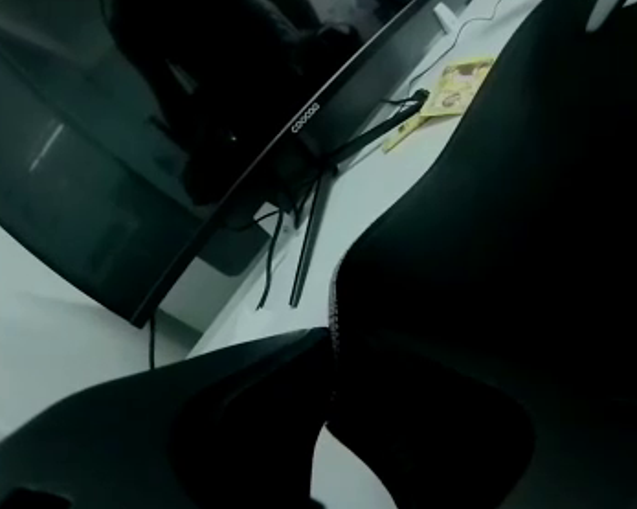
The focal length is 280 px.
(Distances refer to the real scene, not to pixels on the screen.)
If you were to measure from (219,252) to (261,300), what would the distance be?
0.103 meters

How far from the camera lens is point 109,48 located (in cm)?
18.4

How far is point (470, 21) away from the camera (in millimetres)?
338

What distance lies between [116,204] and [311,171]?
0.845ft

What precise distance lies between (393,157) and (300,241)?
15.9 cm

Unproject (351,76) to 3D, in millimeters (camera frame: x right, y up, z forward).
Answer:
(35, 205, 275)

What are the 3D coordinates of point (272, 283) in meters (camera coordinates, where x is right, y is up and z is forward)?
(-0.058, -0.038, 0.356)

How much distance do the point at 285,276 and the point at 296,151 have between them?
0.175 meters

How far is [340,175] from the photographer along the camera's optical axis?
39.1 cm

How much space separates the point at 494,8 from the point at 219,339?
2.295ft

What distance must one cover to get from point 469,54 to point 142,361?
0.780 meters

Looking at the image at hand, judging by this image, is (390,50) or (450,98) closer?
(450,98)

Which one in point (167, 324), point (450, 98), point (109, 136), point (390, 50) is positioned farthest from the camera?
point (167, 324)

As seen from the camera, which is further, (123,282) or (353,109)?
(353,109)

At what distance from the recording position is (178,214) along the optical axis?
26.9cm

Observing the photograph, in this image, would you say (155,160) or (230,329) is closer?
(155,160)

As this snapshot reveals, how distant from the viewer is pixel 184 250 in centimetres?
28.4

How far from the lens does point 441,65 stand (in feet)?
1.100

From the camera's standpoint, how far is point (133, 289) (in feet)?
0.914

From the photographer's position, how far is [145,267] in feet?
0.904

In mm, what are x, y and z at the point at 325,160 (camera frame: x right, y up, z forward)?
(9, 139, 397)

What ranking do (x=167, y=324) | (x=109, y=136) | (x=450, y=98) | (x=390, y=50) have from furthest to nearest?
(x=167, y=324) > (x=390, y=50) > (x=450, y=98) > (x=109, y=136)

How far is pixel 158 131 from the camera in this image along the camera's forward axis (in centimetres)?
23.2
